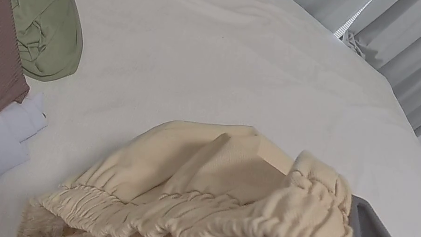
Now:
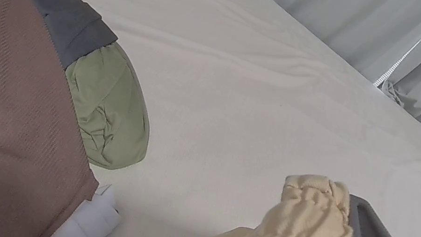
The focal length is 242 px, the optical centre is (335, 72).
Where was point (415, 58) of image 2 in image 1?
[376, 8]
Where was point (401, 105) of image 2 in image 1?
[362, 56]
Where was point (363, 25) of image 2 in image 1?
out of view
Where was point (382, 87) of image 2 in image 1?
[343, 38]
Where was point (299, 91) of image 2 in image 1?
[246, 28]
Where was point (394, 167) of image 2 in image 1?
[346, 108]
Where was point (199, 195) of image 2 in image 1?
[126, 107]
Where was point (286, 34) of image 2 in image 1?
out of view
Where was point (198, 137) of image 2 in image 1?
[131, 57]
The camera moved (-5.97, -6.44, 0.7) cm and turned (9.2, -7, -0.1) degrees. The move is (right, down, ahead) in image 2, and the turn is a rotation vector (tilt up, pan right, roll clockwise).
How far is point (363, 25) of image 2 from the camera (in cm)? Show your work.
In image 1: out of view, so can't triangulate
Estimated depth ≈ 123.1 cm
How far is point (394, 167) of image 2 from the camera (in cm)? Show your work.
In image 1: (346, 108)
Lens distortion: too large to triangulate
Estimated depth ≈ 72.1 cm
